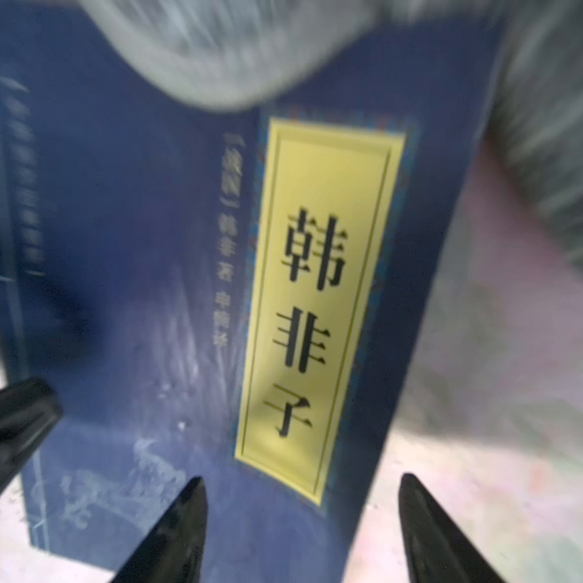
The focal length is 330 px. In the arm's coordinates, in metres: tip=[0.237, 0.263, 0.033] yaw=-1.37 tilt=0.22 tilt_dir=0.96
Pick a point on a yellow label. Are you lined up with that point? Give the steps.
Yellow label: pixel (330, 173)
Where the gripper would land: (298, 444)
Error right in the picture: about 0.008 m
Error up in the picture: about 0.080 m
Picture right, in the arm's axes = (cos(yaw), sin(yaw)) = (cos(-1.37), sin(-1.37)) = (0.199, -0.980)
Picture up, in the arm's axes = (-sin(yaw), cos(yaw)) = (0.980, 0.199)
Move = error right * picture right + error up * picture up = 0.008 * (0.199, -0.980) + 0.080 * (0.980, 0.199) = (0.080, 0.008) m
Goal = tip + move = (0.237, 0.263) + (0.080, 0.008) = (0.317, 0.271) m
Length of the move = sqrt(0.080^2 + 0.008^2) = 0.080 m
Lined up (within 0.02 m)? 0.080 >= 0.02, so no
